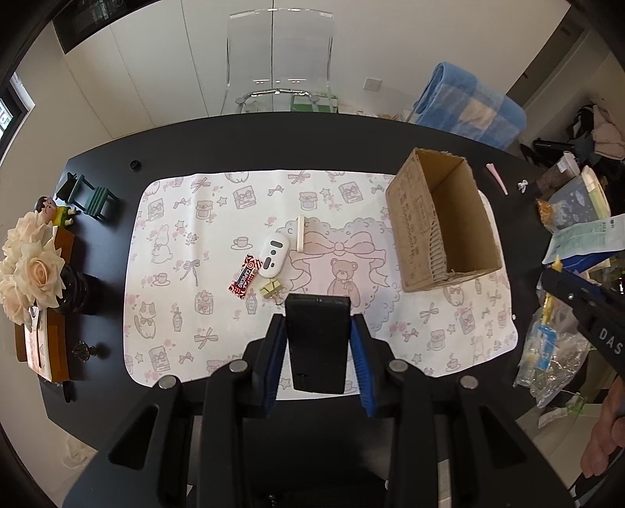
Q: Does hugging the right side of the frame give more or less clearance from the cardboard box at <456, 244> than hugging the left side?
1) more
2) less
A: 2
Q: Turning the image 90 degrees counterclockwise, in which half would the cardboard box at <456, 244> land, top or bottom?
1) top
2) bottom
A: 1
